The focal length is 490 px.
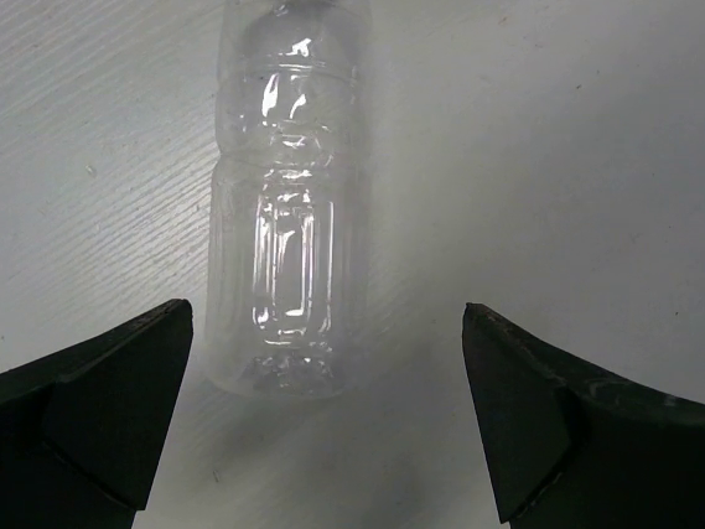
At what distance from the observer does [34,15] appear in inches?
8.52

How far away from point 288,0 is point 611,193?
190 mm

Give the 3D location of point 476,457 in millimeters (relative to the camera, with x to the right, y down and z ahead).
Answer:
(61, 95, 241)

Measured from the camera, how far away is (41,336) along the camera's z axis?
0.700 ft

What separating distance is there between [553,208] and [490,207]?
0.034 metres

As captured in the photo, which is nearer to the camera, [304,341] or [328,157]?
[304,341]

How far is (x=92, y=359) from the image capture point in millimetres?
95

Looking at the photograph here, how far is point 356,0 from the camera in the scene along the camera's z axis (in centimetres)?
23.8

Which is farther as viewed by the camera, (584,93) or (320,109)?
(584,93)

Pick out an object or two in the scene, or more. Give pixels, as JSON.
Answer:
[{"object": "clear label-less bottle", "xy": [289, 222]}]

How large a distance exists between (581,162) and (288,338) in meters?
0.177

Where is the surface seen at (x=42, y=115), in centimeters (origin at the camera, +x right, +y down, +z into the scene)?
(-14.1, -6.8, 21.6)

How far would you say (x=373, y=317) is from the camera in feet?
0.772

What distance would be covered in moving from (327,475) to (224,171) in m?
0.150

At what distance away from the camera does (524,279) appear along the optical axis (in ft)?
0.809

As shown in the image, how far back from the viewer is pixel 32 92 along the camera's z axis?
0.707ft

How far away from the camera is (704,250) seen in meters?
0.262

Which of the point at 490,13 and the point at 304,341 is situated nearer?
the point at 304,341
